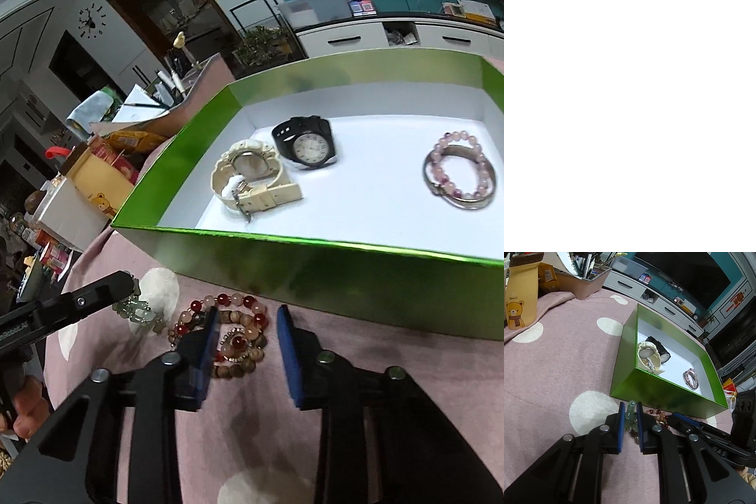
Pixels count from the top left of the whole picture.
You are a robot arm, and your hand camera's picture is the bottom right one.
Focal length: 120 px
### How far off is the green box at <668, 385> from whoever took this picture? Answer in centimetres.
It's 13.7 centimetres away.

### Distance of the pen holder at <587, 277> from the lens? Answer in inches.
Around 9.2 inches.

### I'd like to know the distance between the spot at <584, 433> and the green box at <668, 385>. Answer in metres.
Somewhere around 0.117 metres.

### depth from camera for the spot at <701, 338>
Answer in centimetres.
It's roughly 224.3 centimetres from the lens.

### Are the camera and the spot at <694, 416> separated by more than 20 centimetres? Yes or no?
Yes.

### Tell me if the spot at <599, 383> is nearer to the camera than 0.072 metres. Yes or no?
No.

